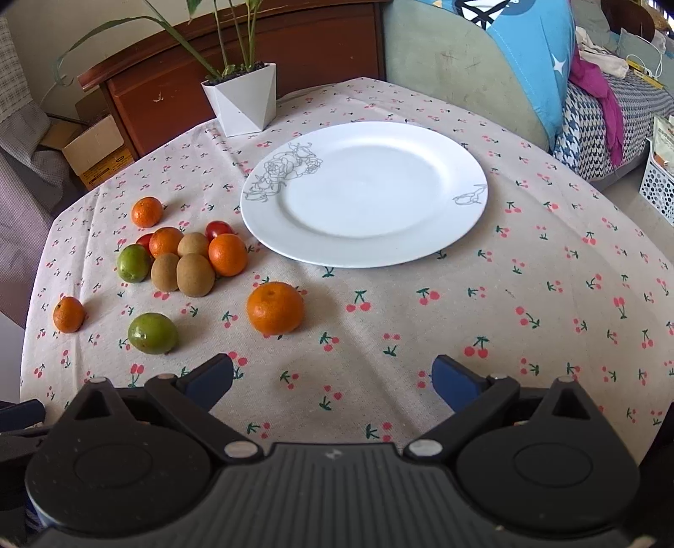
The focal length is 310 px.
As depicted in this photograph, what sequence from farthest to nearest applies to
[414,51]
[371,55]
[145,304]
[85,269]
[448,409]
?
[371,55], [414,51], [85,269], [145,304], [448,409]

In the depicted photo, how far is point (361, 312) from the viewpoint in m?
0.187

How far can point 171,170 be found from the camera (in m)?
0.347

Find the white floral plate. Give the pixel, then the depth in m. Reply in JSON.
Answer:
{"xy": [455, 228], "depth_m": 0.198}

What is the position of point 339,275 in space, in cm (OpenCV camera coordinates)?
(0.5, -0.5, 20.4)

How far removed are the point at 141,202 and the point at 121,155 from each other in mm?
358

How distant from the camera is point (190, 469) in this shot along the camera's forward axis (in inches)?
1.84

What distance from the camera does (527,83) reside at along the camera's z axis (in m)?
0.265

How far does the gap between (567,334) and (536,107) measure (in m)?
0.294

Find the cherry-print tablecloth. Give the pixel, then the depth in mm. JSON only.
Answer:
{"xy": [548, 295], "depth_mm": 176}

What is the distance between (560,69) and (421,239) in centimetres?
31.0

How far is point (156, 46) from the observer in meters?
0.273

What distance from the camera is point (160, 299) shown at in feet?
0.695

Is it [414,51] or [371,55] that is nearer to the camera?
[414,51]

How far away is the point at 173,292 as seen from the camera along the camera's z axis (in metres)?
0.215

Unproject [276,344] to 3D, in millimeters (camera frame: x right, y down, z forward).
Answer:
(-33, 36, 182)

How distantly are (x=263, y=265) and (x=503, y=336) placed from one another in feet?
0.544

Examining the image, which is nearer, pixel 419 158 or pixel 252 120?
pixel 419 158

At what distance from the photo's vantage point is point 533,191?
0.234 m
